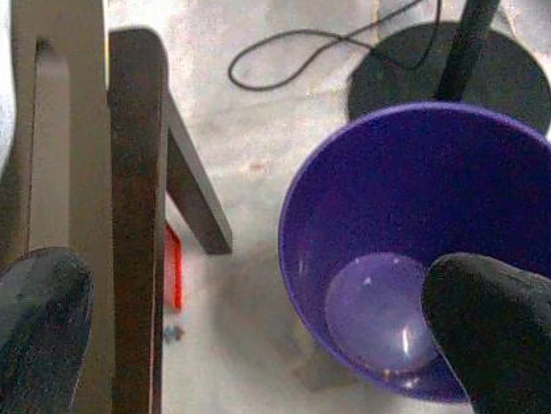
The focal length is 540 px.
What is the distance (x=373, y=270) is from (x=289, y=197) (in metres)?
0.31

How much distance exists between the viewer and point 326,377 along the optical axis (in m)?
0.71

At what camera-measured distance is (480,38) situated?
0.72 meters

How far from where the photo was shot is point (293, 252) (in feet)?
1.70

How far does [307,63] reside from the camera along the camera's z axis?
2.988ft

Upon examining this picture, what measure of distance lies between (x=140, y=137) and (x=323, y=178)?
0.21m

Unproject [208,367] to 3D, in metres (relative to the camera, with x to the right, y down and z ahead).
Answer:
(-0.093, 0.224, 0.727)

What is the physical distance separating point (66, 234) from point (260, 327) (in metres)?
0.57

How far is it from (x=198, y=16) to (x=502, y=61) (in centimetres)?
50.7

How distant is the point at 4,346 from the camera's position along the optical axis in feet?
0.21

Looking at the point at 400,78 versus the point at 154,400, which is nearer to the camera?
the point at 154,400

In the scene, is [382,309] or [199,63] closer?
[382,309]

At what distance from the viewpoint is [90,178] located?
23.0cm

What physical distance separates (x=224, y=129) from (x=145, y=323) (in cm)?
57.4

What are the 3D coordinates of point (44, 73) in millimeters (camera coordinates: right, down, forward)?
(-97, -56, 220)

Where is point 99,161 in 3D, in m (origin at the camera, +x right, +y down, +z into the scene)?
(-0.082, -0.021, 0.245)

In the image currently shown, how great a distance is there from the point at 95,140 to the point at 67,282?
0.17 m

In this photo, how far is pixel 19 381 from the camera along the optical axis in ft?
0.21

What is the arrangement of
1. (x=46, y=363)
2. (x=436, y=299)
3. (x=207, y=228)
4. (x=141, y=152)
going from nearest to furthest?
(x=46, y=363)
(x=436, y=299)
(x=141, y=152)
(x=207, y=228)

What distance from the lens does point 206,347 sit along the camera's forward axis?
738 millimetres

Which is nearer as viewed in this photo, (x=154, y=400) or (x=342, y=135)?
(x=154, y=400)

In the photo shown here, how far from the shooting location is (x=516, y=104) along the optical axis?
841 mm

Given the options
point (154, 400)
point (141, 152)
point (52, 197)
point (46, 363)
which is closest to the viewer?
point (46, 363)
